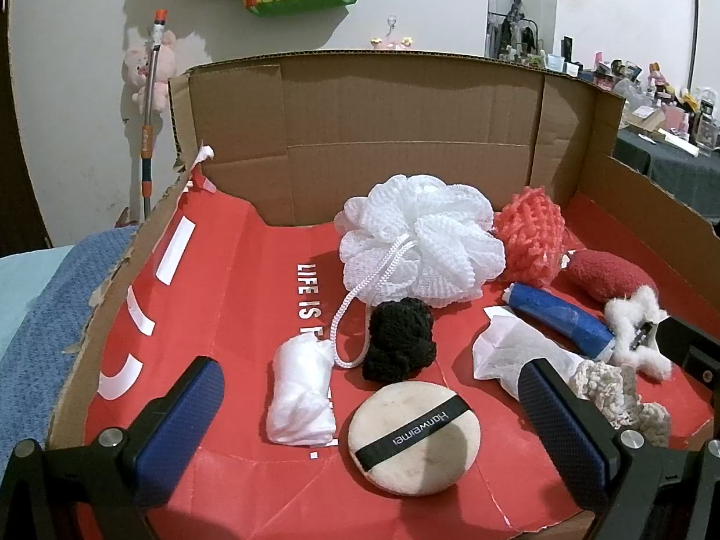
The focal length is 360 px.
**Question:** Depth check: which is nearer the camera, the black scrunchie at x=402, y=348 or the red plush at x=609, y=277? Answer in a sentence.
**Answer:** Comparing how far the black scrunchie at x=402, y=348 and the red plush at x=609, y=277 are from the camera, the nearer is the black scrunchie.

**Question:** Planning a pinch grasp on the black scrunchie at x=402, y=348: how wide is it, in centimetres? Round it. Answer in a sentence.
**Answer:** Width-wise, the black scrunchie at x=402, y=348 comes in at 3 cm.

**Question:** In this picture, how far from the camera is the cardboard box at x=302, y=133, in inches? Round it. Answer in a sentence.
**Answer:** The range from the camera to the cardboard box at x=302, y=133 is 10 in.

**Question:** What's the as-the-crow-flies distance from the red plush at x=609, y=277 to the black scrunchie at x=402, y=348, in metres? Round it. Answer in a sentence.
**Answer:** The real-world distance between the red plush at x=609, y=277 and the black scrunchie at x=402, y=348 is approximately 0.16 m.

